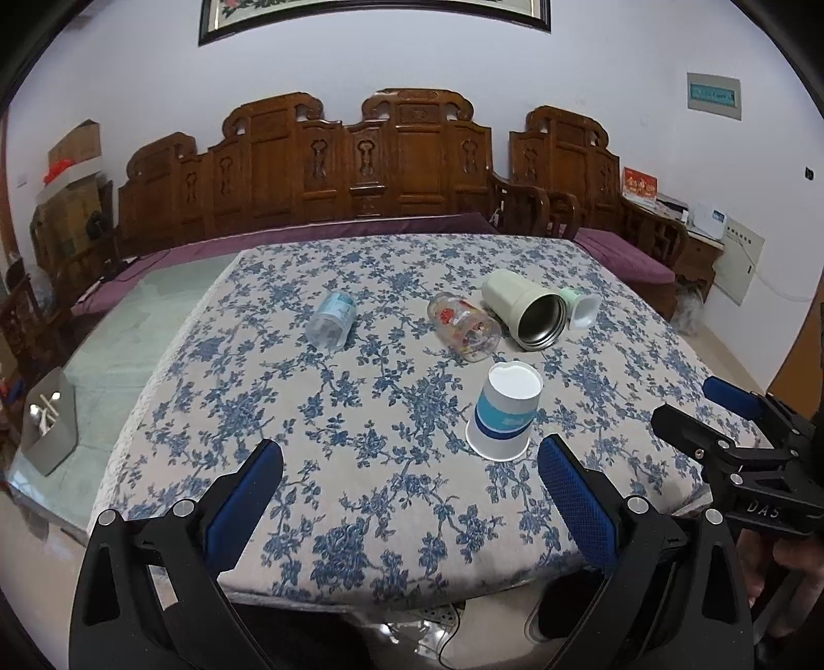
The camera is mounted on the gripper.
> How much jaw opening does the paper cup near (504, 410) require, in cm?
5.6cm
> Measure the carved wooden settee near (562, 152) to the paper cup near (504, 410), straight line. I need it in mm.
1645mm
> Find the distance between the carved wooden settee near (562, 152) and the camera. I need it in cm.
128.0cm
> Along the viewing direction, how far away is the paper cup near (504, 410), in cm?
26.6cm
